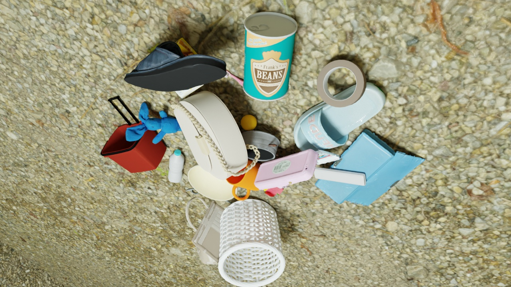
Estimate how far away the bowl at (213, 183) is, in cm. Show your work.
Endpoints: (187, 172), (233, 198)
True size ≈ 15.1 cm
Size in the image = √((233 - 187)² + (198 - 172)²) = 53 px
Focal length ≈ 370 px
Depth = focal length · true size / size in the image = 370 · 15.1 / 53 = 105.4 cm
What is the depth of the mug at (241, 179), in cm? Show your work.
Endpoints: (227, 181), (260, 164)
True size ≈ 10.1 cm
Size in the image = √((260 - 227)² + (181 - 164)²) = 37 px
Depth = focal length · true size / size in the image = 370 · 10.1 / 37 = 101.0 cm
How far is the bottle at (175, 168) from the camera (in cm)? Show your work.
Endpoints: (177, 149), (175, 183)
True size ≈ 10.4 cm
Size in the image = √((177 - 175)² + (183 - 149)²) = 34 px
Depth = focal length · true size / size in the image = 370 · 10.4 / 34 = 113.2 cm
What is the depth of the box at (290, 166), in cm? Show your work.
Endpoints: (254, 181), (318, 162)
True size ≈ 16.5 cm
Size in the image = √((318 - 254)² + (181 - 162)²) = 67 px
Depth = focal length · true size / size in the image = 370 · 16.5 / 67 = 91.1 cm
